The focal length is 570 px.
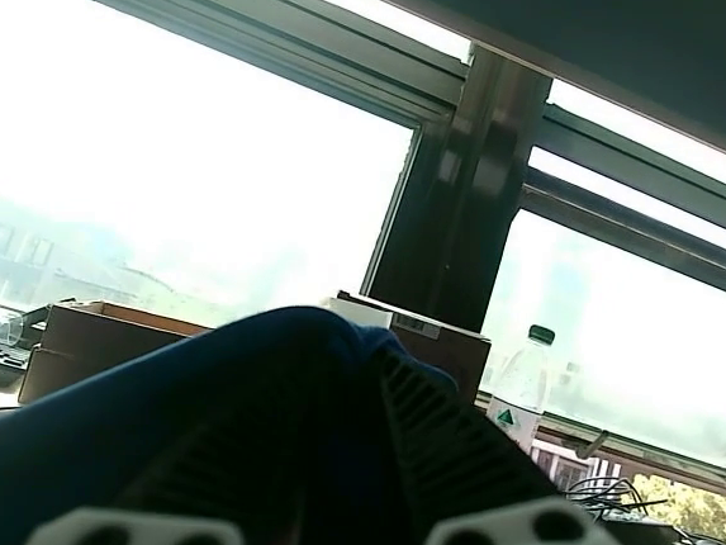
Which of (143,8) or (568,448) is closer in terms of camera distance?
(143,8)

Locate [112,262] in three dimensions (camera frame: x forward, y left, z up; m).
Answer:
(0.878, 0.378, 0.015)

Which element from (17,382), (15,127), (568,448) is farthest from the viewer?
(568,448)

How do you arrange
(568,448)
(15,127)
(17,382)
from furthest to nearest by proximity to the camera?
1. (568,448)
2. (15,127)
3. (17,382)

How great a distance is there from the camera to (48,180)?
2.784ft

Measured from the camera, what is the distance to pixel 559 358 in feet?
3.442

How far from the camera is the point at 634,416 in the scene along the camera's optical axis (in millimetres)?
1106

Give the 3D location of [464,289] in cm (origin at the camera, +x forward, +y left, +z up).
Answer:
(85.2, -15.1, -2.5)

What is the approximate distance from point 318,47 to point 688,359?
0.866 m

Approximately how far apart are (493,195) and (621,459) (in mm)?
622

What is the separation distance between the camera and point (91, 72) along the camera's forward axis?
2.713 ft

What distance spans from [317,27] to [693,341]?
2.832 ft

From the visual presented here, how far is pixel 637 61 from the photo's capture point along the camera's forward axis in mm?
494

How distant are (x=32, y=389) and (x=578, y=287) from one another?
83.3 cm

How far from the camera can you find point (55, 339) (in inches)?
22.46

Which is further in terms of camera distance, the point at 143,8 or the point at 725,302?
the point at 725,302

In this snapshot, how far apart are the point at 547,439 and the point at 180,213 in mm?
765

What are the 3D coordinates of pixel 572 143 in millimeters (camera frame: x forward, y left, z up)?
(882, -323, 199)

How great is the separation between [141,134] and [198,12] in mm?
196

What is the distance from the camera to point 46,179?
84.8 centimetres

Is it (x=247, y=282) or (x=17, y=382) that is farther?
(x=247, y=282)

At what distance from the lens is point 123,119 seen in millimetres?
849

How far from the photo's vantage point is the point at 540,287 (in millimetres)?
1005
